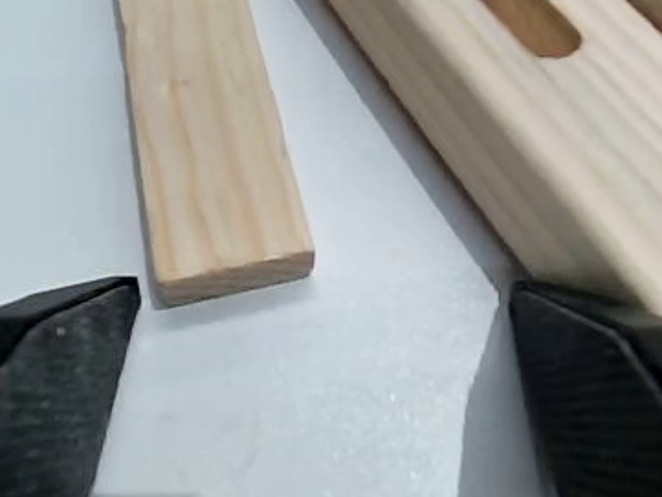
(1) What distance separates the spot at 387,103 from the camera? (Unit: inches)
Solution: approx. 4.9 inches
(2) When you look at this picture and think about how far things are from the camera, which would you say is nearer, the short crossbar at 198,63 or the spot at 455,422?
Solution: the spot at 455,422
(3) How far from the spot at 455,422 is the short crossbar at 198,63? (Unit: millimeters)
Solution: approx. 85 millimeters
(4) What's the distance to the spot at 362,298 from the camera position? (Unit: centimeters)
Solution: approx. 10.3 centimeters
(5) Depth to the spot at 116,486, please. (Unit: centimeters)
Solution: approx. 8.6 centimeters
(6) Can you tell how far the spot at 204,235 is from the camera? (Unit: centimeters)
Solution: approx. 9.7 centimeters
